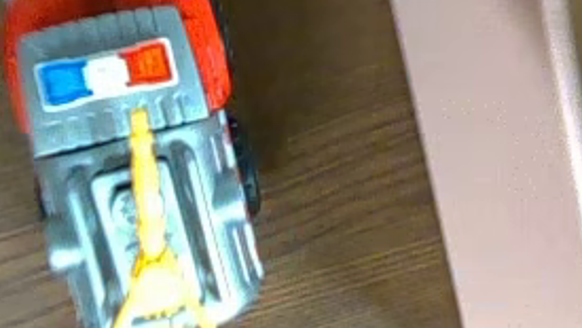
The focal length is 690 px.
The point at (271, 286) has a depth from the camera of 0.243 m.
By my estimate, the point at (32, 7) is 0.168 m from the camera.
The camera sees the point at (528, 269) at a depth of 0.181 m.
In camera coordinates, the point at (128, 278) has a depth of 0.158 m.
The range from the camera to the point at (204, 238) is 0.163 m.
Going straight from the point at (128, 278) to the point at (528, 269) covers 0.102 m.
